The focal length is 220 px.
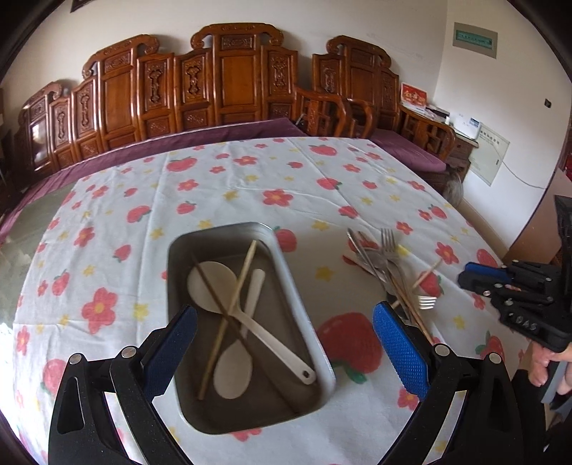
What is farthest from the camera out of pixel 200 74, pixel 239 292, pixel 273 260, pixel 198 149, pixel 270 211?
pixel 200 74

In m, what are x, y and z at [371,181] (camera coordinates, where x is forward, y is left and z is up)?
(0.474, -0.201, 0.146)

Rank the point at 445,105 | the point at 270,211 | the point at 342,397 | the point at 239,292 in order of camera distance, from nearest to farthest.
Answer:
1. the point at 342,397
2. the point at 239,292
3. the point at 270,211
4. the point at 445,105

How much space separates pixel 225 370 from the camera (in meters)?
0.171

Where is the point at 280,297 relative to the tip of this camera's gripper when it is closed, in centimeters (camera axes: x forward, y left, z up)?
(12.0, 0.6, -2.7)

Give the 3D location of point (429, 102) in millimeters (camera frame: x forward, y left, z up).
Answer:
(1347, -1294, 1268)

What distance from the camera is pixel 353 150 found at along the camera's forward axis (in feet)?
1.983

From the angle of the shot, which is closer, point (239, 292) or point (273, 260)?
point (239, 292)

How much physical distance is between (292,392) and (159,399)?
0.443 feet

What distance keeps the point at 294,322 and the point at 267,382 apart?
7.2 centimetres

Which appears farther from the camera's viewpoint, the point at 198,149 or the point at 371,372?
the point at 198,149

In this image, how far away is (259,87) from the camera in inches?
39.24

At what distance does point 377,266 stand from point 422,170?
0.942 m

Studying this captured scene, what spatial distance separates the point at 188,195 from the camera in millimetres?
380

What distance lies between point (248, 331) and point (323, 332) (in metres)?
0.080

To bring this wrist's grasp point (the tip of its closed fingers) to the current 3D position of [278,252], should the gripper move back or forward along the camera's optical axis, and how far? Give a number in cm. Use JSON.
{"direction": "forward", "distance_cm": 10.3}

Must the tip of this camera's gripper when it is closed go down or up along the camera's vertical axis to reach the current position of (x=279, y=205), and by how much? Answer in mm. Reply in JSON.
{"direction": "up", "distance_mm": 100}

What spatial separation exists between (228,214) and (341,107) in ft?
2.124

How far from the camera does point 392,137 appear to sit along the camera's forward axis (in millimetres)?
1126

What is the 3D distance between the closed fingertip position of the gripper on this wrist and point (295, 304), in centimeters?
7.7

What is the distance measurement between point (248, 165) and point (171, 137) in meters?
0.766

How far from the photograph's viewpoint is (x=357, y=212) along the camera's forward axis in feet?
1.245

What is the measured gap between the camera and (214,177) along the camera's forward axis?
0.428 metres

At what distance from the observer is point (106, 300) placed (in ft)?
0.703

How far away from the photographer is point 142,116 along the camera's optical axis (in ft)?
2.843

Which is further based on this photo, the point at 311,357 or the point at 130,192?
the point at 130,192

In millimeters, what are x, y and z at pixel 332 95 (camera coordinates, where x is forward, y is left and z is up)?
(725, -187, 593)
